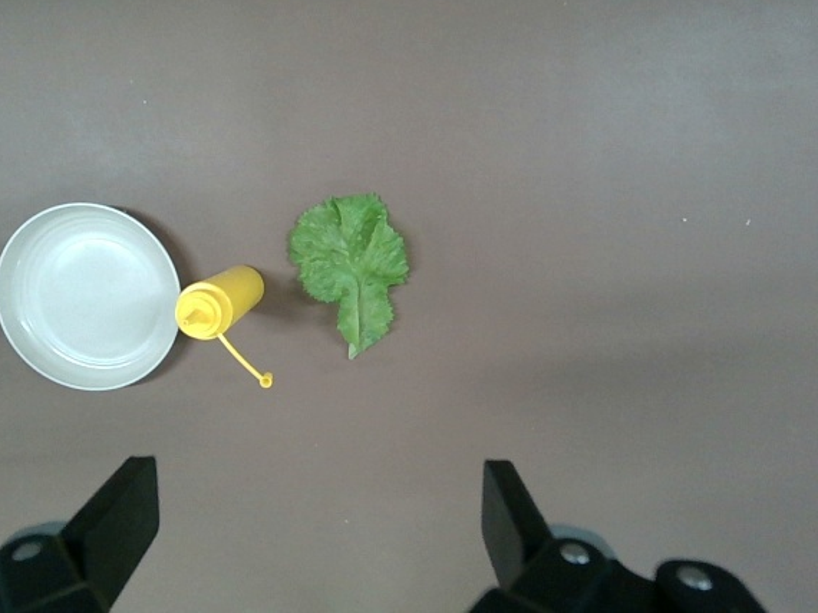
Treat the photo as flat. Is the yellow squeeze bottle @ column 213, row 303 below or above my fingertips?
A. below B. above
B
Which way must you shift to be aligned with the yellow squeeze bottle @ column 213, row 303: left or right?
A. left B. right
A
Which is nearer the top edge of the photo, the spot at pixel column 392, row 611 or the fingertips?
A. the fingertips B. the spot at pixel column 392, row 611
A
